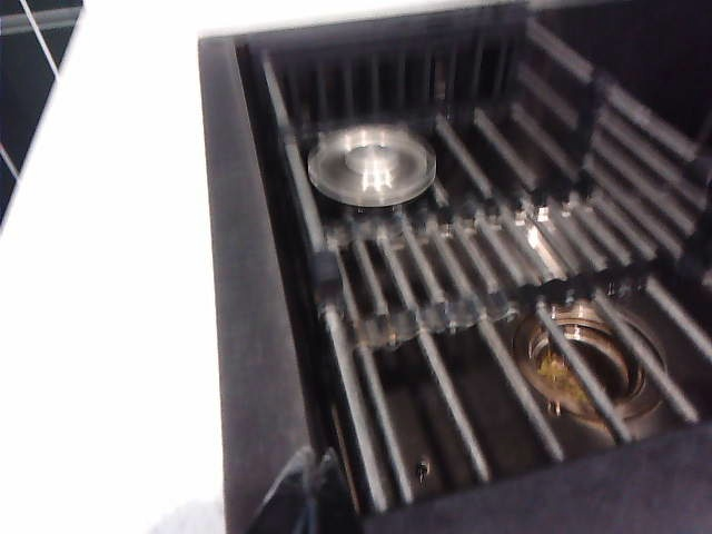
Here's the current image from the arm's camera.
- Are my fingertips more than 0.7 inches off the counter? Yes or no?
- yes
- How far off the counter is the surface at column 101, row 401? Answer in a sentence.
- Its height is 0.0 inches.
